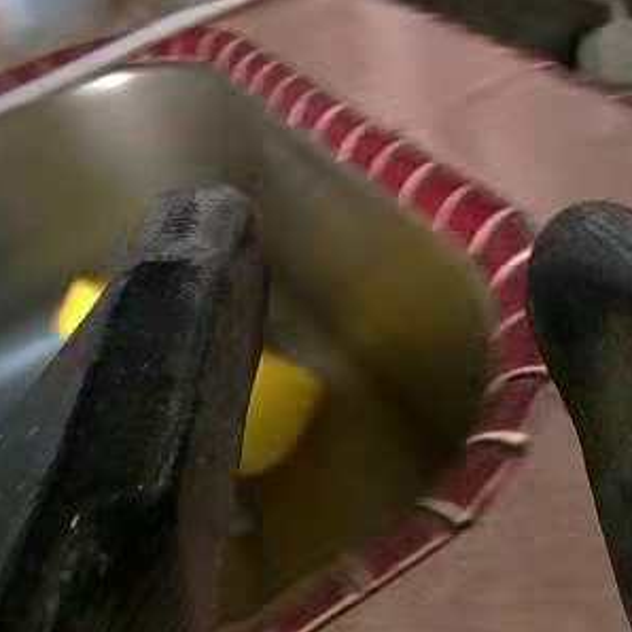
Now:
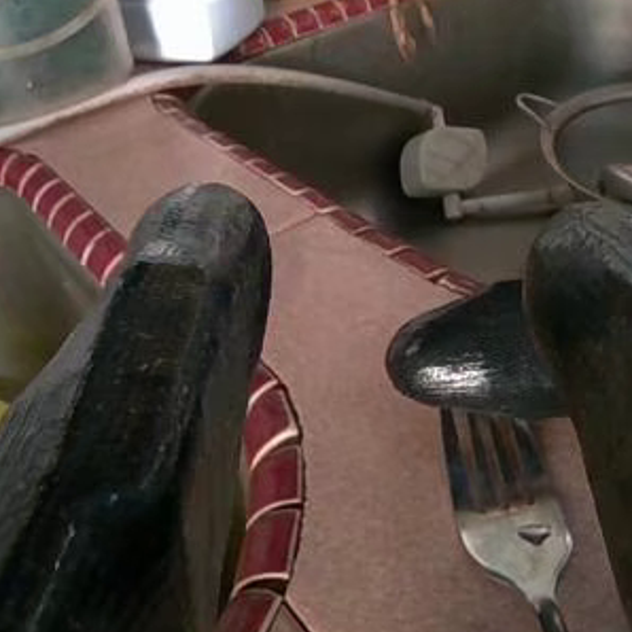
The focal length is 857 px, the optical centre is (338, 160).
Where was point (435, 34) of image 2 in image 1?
out of view
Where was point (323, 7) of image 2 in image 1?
out of view
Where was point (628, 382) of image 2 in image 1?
on the gripper
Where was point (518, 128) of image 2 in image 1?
out of view
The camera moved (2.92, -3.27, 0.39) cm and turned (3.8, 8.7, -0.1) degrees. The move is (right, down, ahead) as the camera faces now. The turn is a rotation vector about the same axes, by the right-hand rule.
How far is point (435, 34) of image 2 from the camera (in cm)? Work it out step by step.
In image 1: out of view, so can't triangulate
Depth by eye ~ 59.5 cm
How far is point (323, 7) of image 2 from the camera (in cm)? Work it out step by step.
In image 1: out of view, so can't triangulate
Depth by eye ~ 55.1 cm
